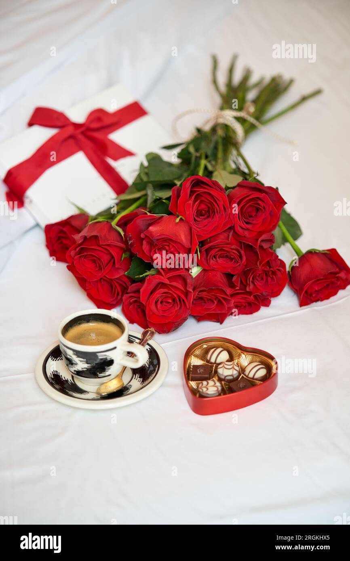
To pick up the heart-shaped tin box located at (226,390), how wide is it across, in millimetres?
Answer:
About 99 millimetres
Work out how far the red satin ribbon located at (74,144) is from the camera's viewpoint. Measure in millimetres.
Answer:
About 1138 millimetres
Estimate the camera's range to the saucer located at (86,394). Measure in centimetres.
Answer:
About 80.0 centimetres
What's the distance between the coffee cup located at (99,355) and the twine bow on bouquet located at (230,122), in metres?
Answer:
About 0.539 metres
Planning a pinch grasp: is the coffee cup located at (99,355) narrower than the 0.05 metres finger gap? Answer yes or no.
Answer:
No
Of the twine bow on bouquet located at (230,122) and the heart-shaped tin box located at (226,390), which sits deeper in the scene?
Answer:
The twine bow on bouquet
